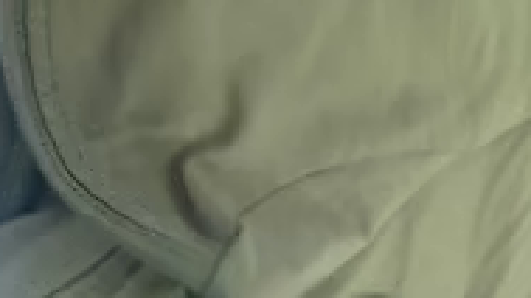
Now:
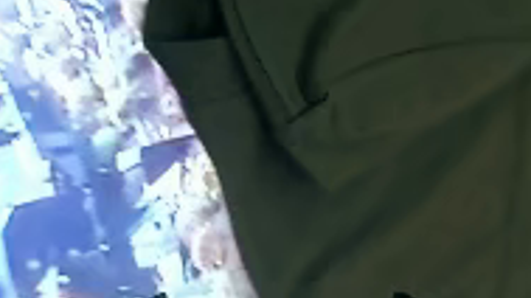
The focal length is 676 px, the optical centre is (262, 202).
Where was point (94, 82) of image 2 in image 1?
out of view
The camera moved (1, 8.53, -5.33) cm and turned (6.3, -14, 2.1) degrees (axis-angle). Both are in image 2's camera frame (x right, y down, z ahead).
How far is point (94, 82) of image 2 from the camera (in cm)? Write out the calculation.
Same point in image 1: out of view, so can't triangulate
Estimated depth ≈ 23.7 cm
